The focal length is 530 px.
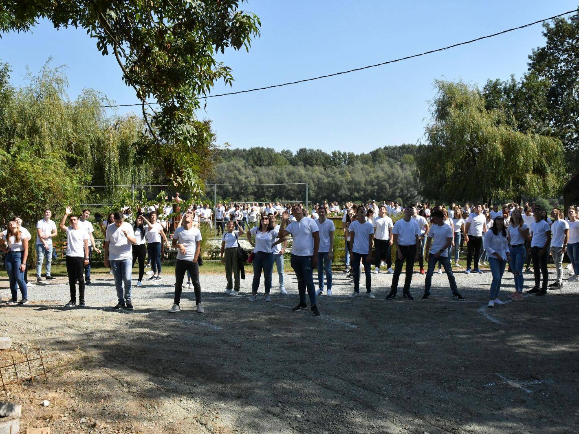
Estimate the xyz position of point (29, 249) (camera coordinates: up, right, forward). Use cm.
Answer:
(-96, -766, 1539)

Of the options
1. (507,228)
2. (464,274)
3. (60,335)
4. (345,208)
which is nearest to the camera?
(60,335)

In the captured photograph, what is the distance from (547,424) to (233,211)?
21.3 meters

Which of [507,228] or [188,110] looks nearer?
[188,110]

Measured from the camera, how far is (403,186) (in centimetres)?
6577

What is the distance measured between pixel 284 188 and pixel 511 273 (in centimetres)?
1575

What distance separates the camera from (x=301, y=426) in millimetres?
4659

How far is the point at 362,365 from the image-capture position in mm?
6325

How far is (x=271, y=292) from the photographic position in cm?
1158

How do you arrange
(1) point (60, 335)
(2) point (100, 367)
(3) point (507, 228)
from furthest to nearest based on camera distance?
(3) point (507, 228) > (1) point (60, 335) > (2) point (100, 367)

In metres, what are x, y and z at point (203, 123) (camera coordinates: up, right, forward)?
(1.42, -1.31, 8.03)

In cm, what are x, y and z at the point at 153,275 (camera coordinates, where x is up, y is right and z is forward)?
(-148, -348, 1335)

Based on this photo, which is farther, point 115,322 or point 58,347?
point 115,322

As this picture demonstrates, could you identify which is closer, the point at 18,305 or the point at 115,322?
the point at 115,322

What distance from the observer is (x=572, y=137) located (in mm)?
36328

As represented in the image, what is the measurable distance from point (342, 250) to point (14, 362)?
1264cm

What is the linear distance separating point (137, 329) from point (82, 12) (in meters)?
4.86

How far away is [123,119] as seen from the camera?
87.9 ft

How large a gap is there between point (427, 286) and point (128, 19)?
7.36 m

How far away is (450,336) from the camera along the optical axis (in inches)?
304

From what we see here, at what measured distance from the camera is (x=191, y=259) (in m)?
9.24

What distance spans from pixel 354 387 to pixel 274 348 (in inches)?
67.3

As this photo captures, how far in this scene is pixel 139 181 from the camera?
2620 centimetres
